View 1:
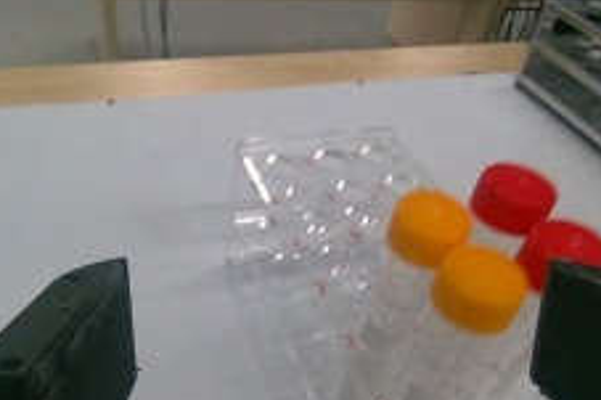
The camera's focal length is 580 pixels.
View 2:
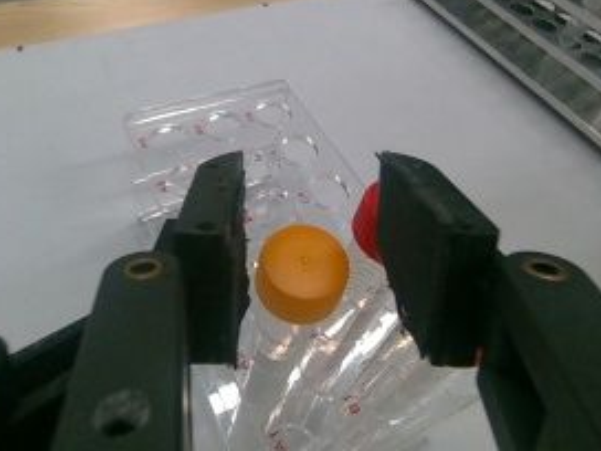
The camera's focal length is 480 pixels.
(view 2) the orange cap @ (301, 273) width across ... 1.9 cm.
